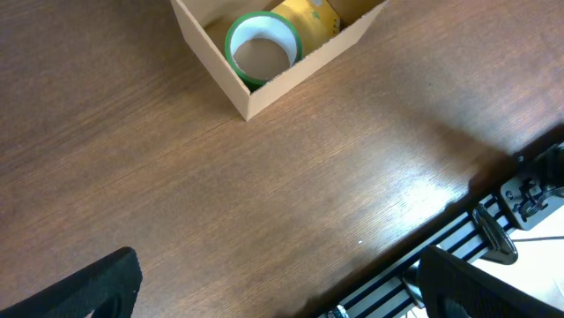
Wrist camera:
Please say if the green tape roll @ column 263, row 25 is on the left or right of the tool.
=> Left
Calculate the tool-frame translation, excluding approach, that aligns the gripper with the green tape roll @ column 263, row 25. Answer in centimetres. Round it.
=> Left: 2 cm, up: 7 cm
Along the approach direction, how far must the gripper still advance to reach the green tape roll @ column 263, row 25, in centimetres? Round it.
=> 31 cm
